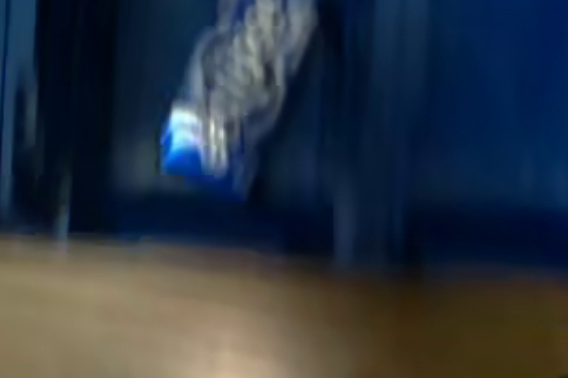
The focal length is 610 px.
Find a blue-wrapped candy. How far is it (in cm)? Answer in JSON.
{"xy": [235, 69], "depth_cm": 21.0}
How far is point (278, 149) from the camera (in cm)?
22.9
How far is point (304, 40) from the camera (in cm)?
21.3
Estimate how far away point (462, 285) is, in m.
0.242
